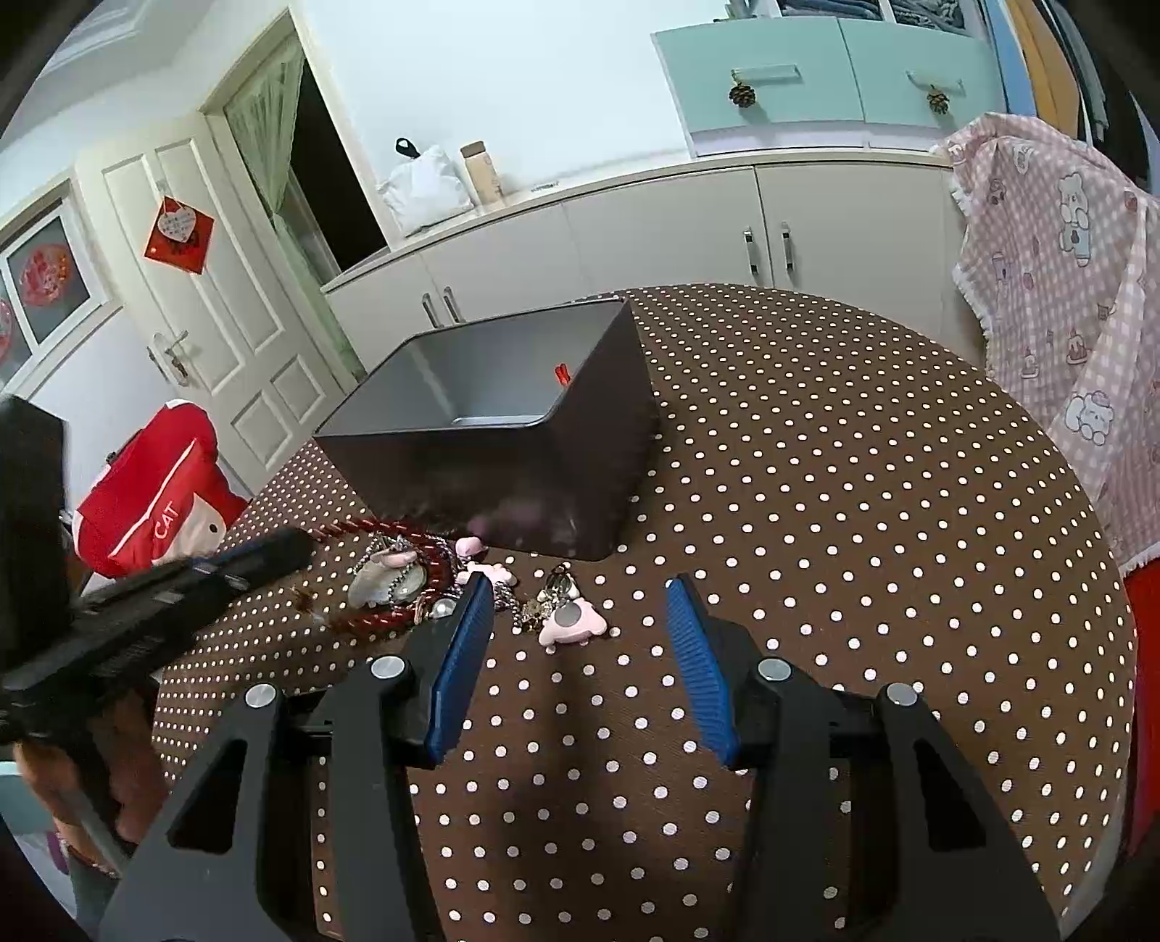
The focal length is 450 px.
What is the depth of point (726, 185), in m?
0.642
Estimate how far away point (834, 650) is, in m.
0.114
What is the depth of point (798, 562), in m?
0.142
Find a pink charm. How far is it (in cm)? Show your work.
Position in the image: (573, 622)
Edges: (540, 632), (598, 613)
Apparent size = √((598 - 540)² + (632 - 613)²) = 61 px
Real size ≈ 2.1 cm
Depth = focal length · real size / apparent size = 450 · 2.1 / 61 = 15.5 cm
